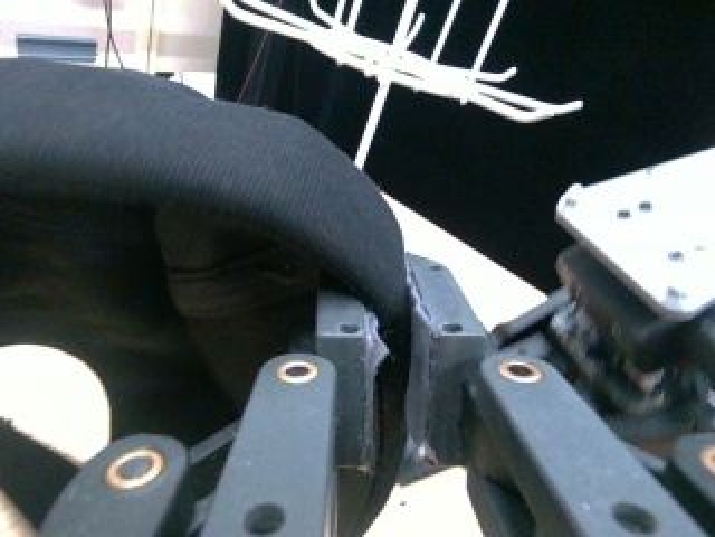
How far into the scene is point 637,359, counting from the camera?
a. 15.8 cm
b. 7.4 cm
a
Point 32,128 or point 682,59: which one is nearer the camera?
a. point 32,128
b. point 682,59
a
Give me the depth of point 27,68.
a. 16.0 cm
b. 29.2 cm
c. 8.7 cm
d. 4.8 cm
c
Please compare point 222,54 and point 483,294 and say which is nearer to the camera.
a. point 222,54
b. point 483,294
b
Find the distance between point 284,224 and the camera.
a. 28.8 cm
b. 15.3 cm
c. 8.1 cm
c
